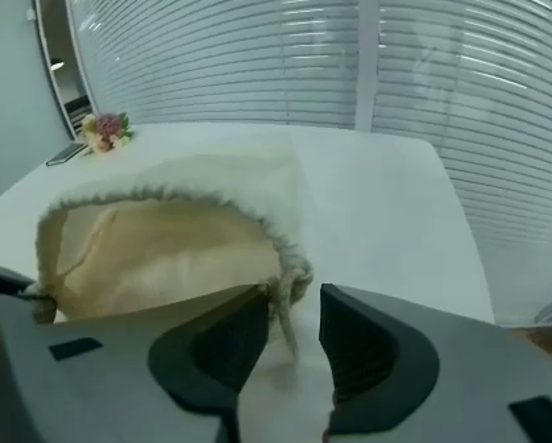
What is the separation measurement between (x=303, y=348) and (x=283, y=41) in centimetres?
46.7

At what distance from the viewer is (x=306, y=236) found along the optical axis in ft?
0.590

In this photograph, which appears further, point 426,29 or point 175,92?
point 175,92

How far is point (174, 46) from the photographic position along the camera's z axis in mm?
371

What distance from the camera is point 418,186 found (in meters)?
0.206

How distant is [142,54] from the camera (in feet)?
1.365

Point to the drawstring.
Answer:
(279, 297)

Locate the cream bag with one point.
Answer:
(149,247)

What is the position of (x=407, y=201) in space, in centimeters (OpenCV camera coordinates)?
(14.6, -1.9, 19.3)

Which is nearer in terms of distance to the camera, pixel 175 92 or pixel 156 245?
pixel 156 245

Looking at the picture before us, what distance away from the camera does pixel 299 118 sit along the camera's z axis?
0.397m

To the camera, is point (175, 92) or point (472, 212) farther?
point (175, 92)

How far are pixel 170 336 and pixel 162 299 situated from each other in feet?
0.339

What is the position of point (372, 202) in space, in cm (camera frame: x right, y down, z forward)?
(10.4, -1.9, 19.9)

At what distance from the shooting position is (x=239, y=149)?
322mm

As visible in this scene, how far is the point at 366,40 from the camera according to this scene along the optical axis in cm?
22.1

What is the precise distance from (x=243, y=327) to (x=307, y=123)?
417 mm

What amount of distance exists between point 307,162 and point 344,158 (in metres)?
0.056

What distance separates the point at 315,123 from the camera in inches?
15.43
